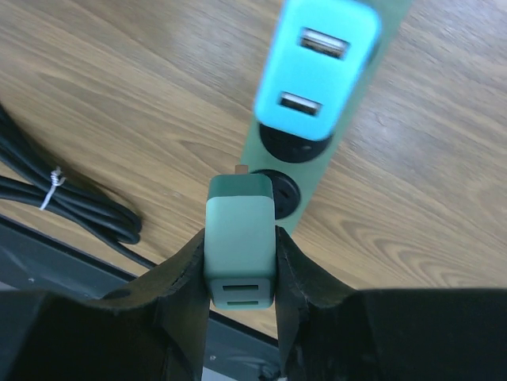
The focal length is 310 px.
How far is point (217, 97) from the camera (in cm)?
18.2
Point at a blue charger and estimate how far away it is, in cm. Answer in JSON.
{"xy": [325, 40], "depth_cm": 7.9}
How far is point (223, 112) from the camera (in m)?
0.19
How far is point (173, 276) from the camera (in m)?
0.09
